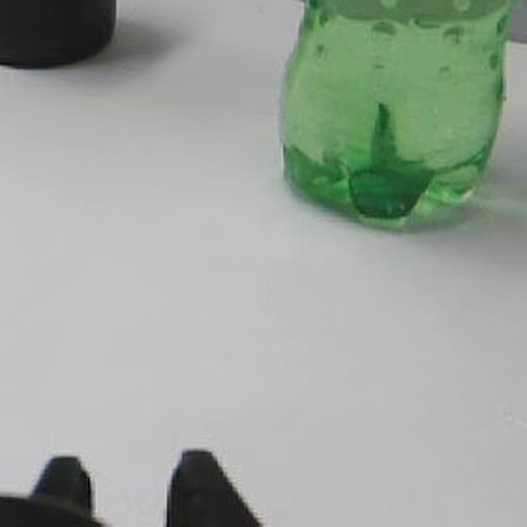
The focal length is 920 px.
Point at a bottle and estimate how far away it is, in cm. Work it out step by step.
Position in the image: (392, 90)
Opposite edges: (296, 46), (503, 82)
Span in pixels = sqrt((503 - 296)^2 + (82 - 46)^2) = 210 px
True span ≈ 5.3 cm
Depth = focal length * true span / span in pixels = 920 * 5.3 / 210 = 23.2 cm
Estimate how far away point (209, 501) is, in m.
0.103
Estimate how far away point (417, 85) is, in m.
0.225
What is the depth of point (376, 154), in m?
0.236
